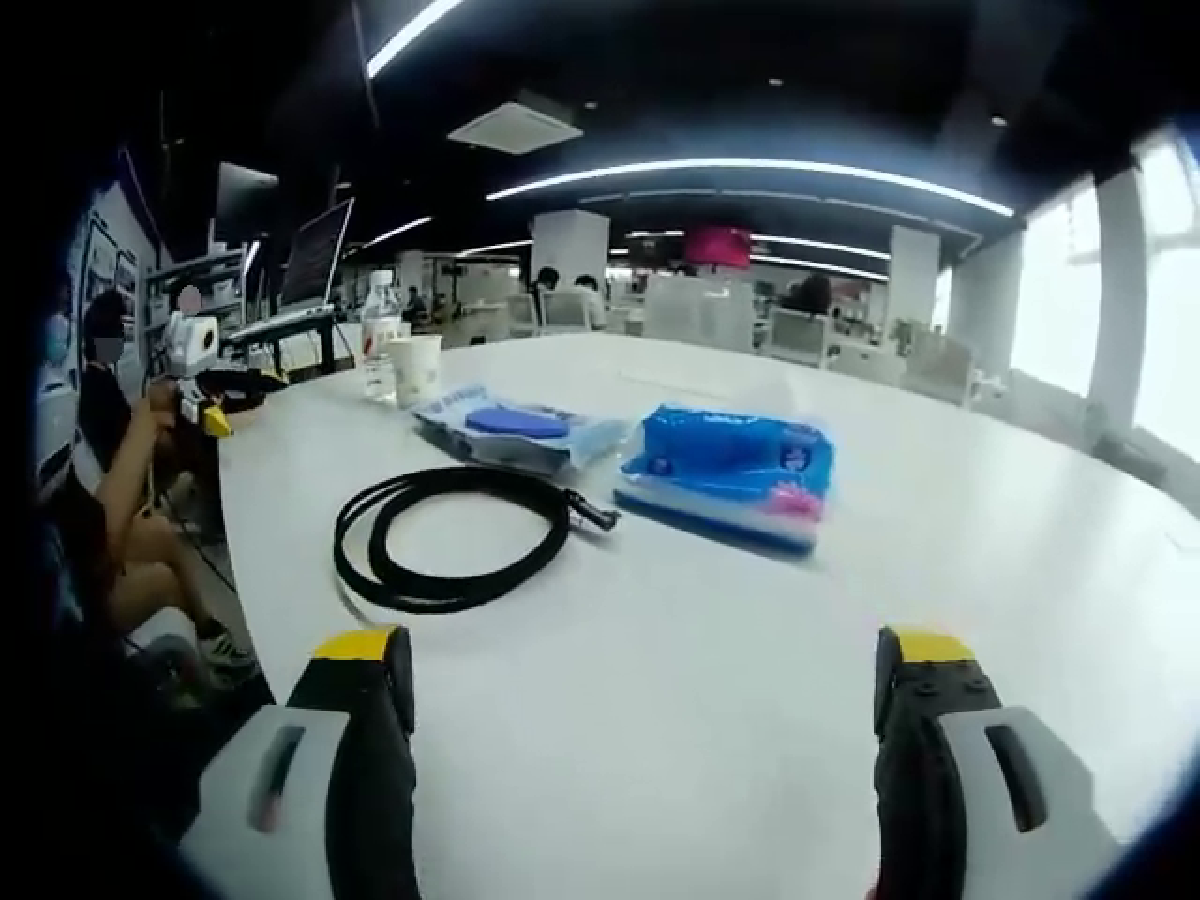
Teleop here, how wide is the tissue pack located at 730,469 so I can set the jaws?
Options: 11.4 cm | 7.7 cm
7.7 cm

Which is farther from the spot the photo was taken from, the bottle located at 379,340 or the table located at 750,657?
Options: the table | the bottle
the bottle

